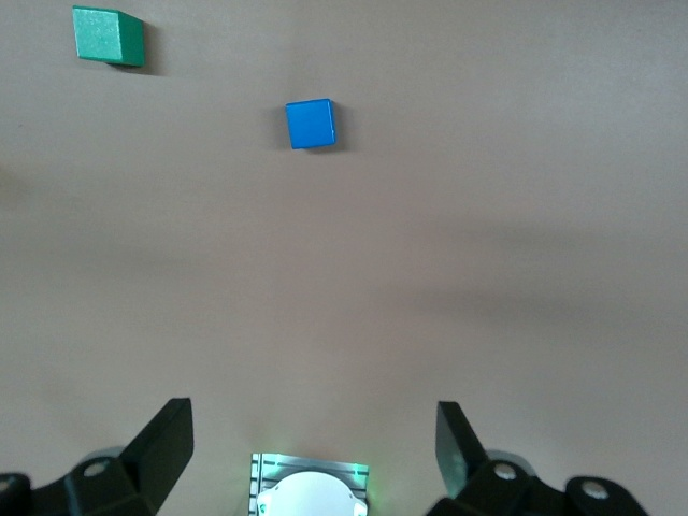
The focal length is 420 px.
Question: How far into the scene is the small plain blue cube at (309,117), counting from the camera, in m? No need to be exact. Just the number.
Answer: 0.46

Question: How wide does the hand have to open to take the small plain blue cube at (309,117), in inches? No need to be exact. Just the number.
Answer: 2

